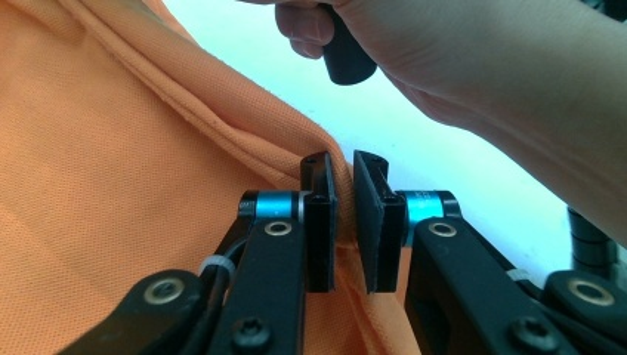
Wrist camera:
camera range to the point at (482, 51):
9.5 cm
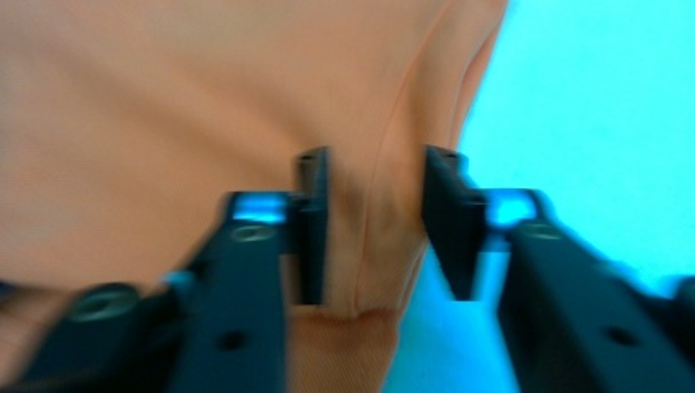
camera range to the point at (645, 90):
14.4 cm
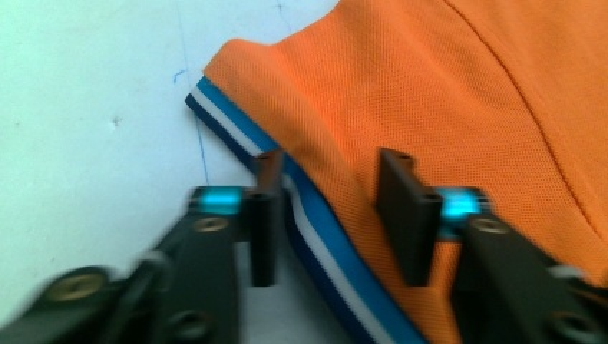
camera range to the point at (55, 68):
14.3 cm
